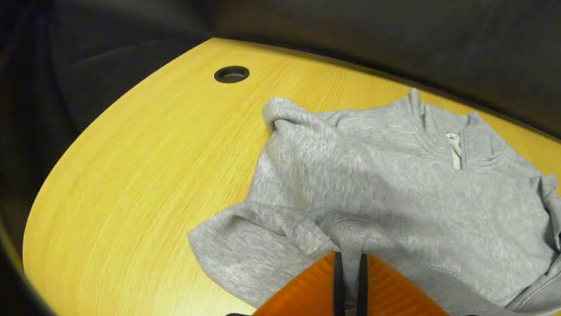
Where along the depth axis is the point at (433,259), counting from the camera? Reply in plain English.
=> I'd say 14.2 cm.
Which one is closer up, the point at (505,103) or the point at (475,12)? Reply in plain English.
=> The closer one is the point at (475,12).
Measured from the camera, is the point at (381,119) farther than the point at (328,85)? Reply YES or NO.
=> NO
Compute the depth of the point at (239,138) in camera coordinates. Reply in plain English.
=> The camera is 26.1 cm from the point at (239,138).
Checking: how far is the point at (494,91) from my camera right now? Reply in plain English.
=> Around 28.8 cm.
What's the as-the-crow-flies distance from the point at (475,12) to the point at (494,91)? Reply in plain English.
=> Just about 16.1 cm.
